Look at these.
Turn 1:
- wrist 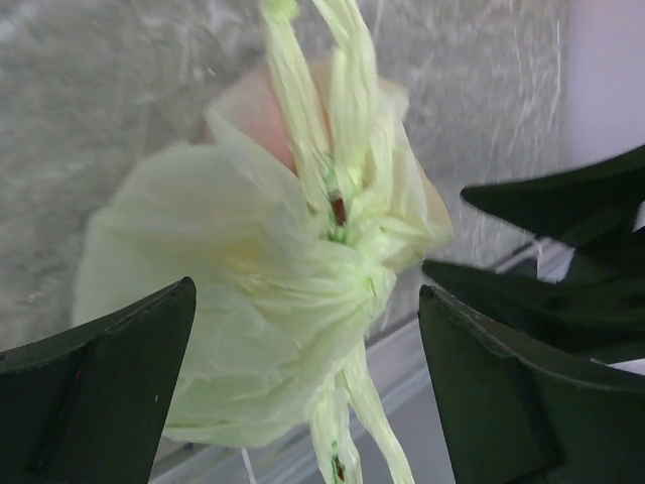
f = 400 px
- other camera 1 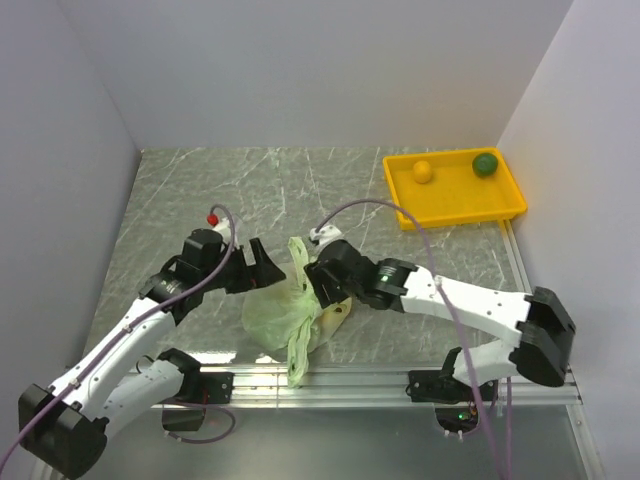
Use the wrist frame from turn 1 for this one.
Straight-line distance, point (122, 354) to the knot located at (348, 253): 6.1 in.
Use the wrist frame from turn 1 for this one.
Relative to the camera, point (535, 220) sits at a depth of 9.4 in.
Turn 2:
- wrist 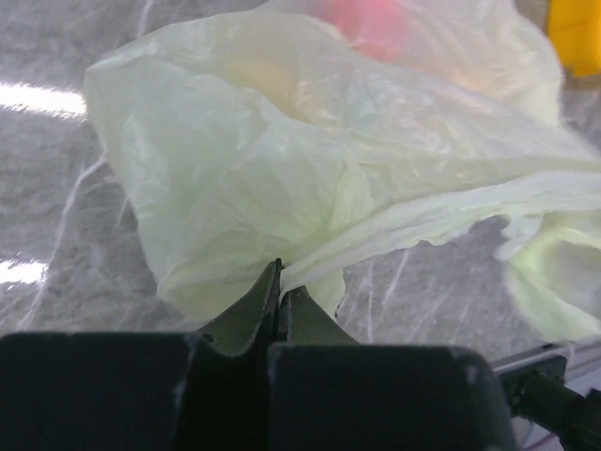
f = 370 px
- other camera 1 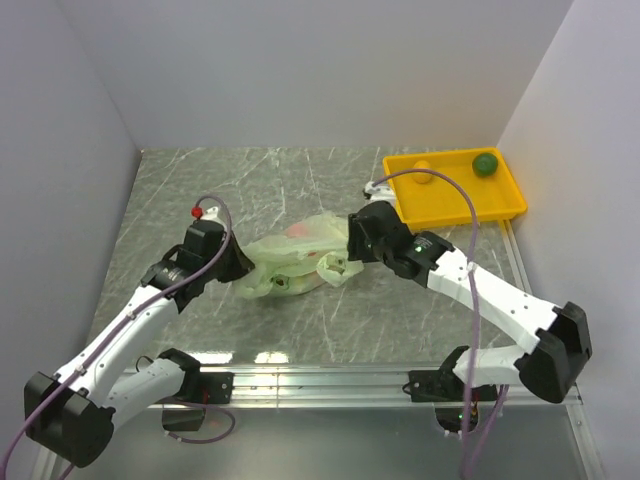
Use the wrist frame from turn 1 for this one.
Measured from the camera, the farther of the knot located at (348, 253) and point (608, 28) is point (608, 28).
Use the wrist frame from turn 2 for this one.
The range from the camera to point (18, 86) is 8.1 in.
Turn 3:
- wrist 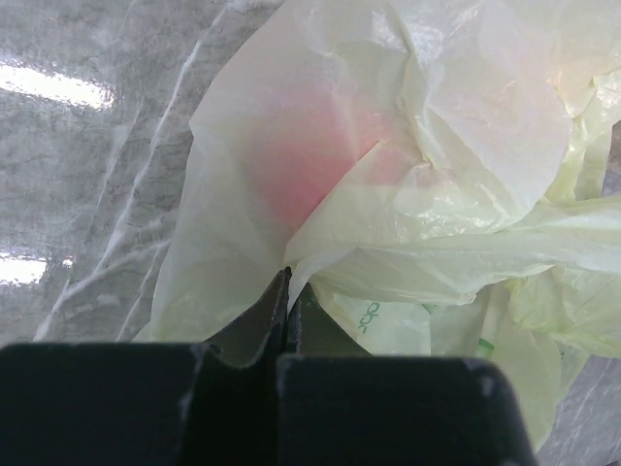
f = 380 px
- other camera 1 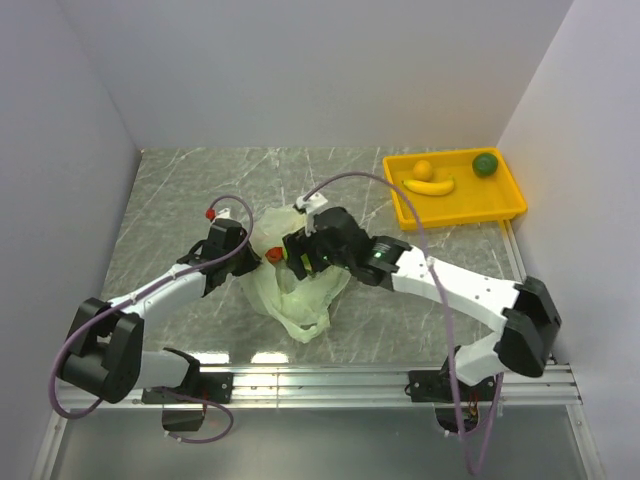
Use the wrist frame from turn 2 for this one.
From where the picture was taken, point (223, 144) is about 7.8 in away.
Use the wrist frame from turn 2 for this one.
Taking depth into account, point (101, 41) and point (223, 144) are 4.2 in apart.
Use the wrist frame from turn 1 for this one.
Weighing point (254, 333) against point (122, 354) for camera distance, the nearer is point (122, 354).
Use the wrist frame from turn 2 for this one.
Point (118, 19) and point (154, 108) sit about 2.7 in from each other.
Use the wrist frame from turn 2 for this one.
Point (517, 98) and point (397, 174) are 4.8 in apart.
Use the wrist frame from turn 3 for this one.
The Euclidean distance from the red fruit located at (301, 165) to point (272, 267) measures 2.0 in.
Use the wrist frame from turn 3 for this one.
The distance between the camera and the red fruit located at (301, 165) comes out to 7.0 in.
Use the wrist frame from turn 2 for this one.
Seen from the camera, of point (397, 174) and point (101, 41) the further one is point (101, 41).
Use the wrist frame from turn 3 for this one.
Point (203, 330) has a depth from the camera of 7.0 in.
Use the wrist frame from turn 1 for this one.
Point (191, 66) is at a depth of 10.0 in.
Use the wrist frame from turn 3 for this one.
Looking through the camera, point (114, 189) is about 6.4 in away.
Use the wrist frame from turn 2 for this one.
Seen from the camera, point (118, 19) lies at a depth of 8.8 in.
